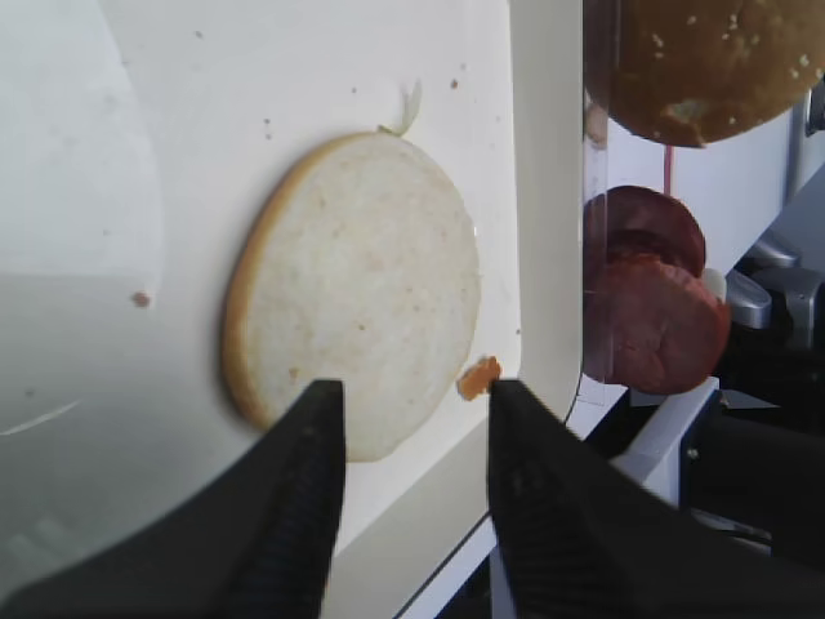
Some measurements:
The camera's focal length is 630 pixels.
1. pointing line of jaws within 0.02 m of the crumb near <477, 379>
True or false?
false
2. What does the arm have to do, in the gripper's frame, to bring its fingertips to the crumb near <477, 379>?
right: 0.025 m / down: 0.055 m / forward: 0.110 m
